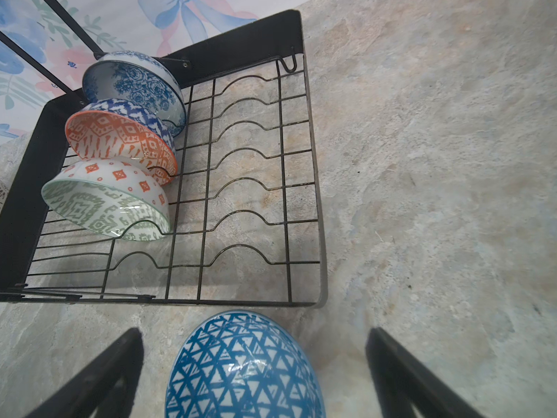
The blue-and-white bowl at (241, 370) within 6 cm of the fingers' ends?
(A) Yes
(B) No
(B)
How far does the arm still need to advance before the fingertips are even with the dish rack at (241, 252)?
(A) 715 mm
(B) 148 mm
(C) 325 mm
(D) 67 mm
(B)
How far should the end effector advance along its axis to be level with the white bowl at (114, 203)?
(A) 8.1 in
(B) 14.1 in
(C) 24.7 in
(A)
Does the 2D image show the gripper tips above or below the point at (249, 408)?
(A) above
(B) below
(A)
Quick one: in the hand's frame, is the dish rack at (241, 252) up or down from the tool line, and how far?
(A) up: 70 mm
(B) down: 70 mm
(B)
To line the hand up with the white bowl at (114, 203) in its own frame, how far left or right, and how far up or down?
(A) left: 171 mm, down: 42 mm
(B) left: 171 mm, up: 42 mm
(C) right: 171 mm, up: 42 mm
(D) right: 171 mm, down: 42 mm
(A)
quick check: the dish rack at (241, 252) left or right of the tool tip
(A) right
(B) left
(B)
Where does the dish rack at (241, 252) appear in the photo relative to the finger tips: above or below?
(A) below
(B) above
(B)
